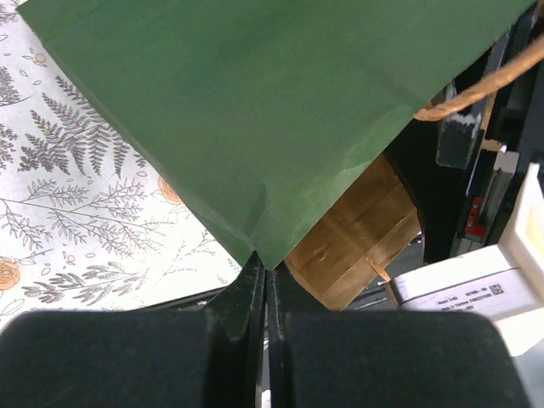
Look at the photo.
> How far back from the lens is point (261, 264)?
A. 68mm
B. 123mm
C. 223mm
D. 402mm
B. 123mm
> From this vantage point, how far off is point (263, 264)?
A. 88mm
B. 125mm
B. 125mm
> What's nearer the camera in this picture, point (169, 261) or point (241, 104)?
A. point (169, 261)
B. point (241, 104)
B. point (241, 104)
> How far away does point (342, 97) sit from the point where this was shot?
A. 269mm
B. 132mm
B. 132mm
